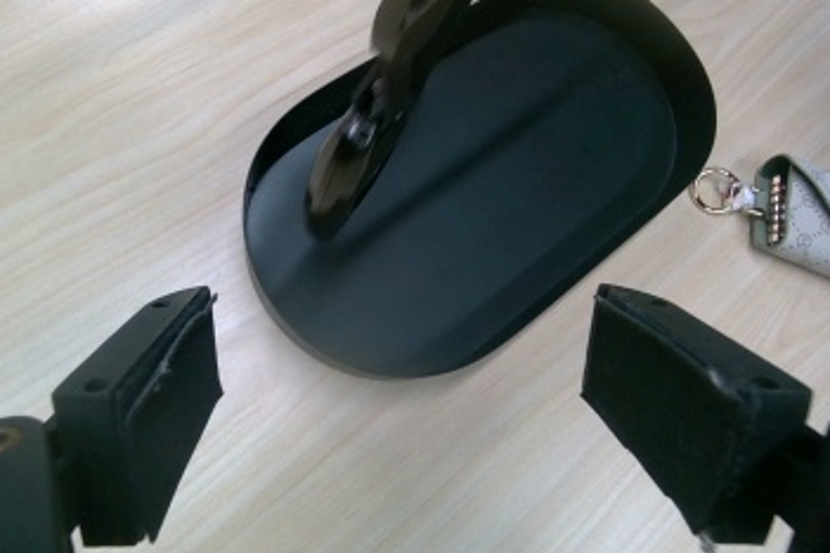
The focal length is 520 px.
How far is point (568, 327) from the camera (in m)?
0.278
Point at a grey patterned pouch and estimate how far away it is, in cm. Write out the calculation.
Pixel: (795, 204)
Opposite edges: (767, 249), (802, 162)
Span in pixels = √((802 − 767)² + (249 − 162)²) = 94 px
Real span ≈ 5.5 cm
Depth = focal length × real span / span in pixels = 520 × 5.5 / 94 = 30.4 cm
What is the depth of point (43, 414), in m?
0.224
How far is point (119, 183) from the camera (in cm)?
25.7
